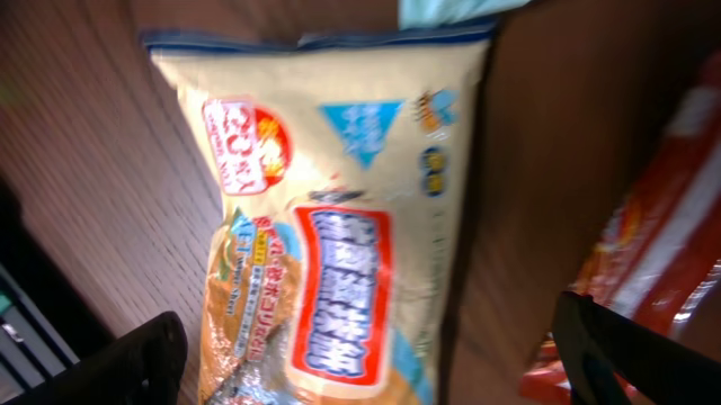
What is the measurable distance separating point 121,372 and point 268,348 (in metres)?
0.108

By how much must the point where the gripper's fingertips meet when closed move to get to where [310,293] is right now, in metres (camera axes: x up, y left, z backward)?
(-0.007, 0.021, -0.069)

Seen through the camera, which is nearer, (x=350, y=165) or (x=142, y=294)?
(x=350, y=165)

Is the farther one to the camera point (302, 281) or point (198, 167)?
point (198, 167)

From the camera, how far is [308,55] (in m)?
0.140

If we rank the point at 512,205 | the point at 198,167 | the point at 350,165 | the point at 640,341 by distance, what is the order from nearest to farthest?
the point at 640,341 → the point at 350,165 → the point at 512,205 → the point at 198,167

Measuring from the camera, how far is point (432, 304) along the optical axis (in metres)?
0.161

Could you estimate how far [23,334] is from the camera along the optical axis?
0.225m

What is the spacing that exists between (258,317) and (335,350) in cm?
3.9

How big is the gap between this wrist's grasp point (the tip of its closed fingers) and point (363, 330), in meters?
0.070

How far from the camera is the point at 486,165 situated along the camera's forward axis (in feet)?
0.586

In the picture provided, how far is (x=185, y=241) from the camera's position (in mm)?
214

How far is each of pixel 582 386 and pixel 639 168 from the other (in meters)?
0.130

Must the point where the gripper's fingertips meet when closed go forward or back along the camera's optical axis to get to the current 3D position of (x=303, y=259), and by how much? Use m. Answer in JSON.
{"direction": "forward", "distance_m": 0.067}

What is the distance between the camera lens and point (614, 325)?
2.97 inches

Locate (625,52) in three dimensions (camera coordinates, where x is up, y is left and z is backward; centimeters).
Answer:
(6.6, -11.8, -15.9)

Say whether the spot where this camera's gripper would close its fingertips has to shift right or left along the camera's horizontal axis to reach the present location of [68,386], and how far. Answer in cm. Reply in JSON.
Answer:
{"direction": "left", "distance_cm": 4.9}

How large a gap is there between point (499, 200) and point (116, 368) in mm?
165

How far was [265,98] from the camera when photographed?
0.464 ft

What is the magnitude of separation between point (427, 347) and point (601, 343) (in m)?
0.101

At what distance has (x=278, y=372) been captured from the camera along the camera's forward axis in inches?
6.73

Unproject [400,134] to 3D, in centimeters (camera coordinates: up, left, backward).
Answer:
(2.6, -1.7, -14.3)

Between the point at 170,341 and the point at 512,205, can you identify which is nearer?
the point at 170,341

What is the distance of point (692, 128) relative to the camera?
149 mm

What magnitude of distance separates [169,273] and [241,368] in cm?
8.3

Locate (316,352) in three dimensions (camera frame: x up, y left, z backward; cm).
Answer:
(-6.9, 1.9, -16.6)

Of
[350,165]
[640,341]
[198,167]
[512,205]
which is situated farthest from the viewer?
[198,167]
